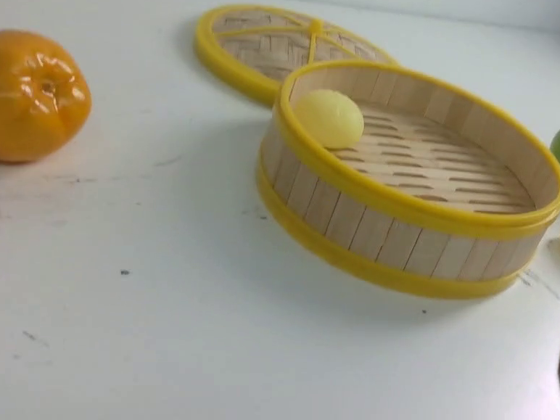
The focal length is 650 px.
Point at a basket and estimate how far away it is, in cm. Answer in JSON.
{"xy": [422, 208], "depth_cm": 38.5}
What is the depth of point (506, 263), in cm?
42.9
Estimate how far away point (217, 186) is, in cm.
45.5
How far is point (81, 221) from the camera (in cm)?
38.3
